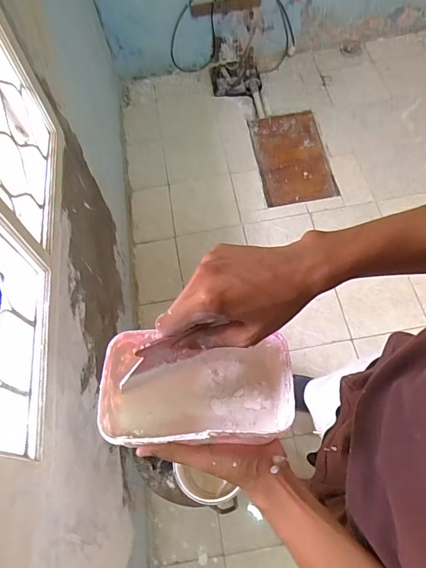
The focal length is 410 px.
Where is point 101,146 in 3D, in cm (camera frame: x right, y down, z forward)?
(-52.3, -64.4, 193.0)

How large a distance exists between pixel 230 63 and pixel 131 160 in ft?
3.013

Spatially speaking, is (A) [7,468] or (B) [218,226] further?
(B) [218,226]

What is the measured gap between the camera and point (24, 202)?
0.972m

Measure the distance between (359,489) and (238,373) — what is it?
0.166 m

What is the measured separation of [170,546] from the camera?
1302mm

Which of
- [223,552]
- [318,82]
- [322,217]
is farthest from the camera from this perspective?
[318,82]

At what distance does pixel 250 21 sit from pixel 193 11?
0.331m

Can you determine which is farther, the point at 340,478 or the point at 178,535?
the point at 178,535

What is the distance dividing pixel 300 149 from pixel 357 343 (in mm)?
1016

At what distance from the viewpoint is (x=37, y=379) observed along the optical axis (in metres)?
0.794

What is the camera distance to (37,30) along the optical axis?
3.524ft

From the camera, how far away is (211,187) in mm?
1941

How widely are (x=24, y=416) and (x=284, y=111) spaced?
76.86 inches

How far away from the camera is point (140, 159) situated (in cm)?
200.1

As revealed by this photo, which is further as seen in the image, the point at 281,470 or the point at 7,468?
the point at 7,468

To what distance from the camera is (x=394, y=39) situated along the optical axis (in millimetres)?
2363

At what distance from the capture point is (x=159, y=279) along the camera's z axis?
5.857 feet

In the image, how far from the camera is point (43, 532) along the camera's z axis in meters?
0.693

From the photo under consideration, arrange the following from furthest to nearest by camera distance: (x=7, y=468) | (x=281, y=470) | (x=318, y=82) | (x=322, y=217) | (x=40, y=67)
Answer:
(x=318, y=82)
(x=322, y=217)
(x=40, y=67)
(x=7, y=468)
(x=281, y=470)

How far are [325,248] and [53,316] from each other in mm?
725

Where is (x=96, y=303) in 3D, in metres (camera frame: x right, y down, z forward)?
(-0.344, 0.057, 1.215)

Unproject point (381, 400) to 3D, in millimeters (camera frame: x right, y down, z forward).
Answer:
(172, 119, 418)
